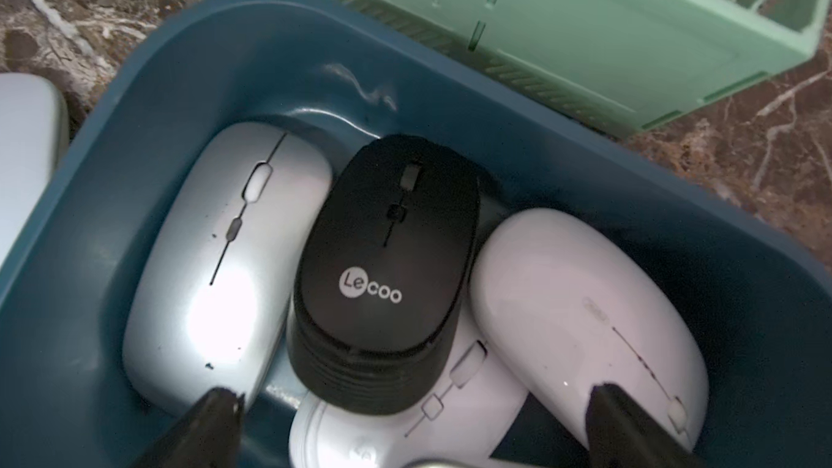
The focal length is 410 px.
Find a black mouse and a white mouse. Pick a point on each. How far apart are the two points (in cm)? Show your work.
Black mouse: at (390, 243), depth ≈ 13.9 cm
White mouse: at (578, 320), depth ≈ 14.0 cm
Gap across the image ≈ 6.8 cm
Depth gap = 14.0 - 13.9 = 0.1 cm
Total distance = √(gap across the image² + depth gap²) = √(6.8² + 0.1²) = 6.8 cm
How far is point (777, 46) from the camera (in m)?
0.109
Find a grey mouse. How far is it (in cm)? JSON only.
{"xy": [210, 304], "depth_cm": 15.0}
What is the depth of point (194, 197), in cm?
15.7
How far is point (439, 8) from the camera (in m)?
0.159
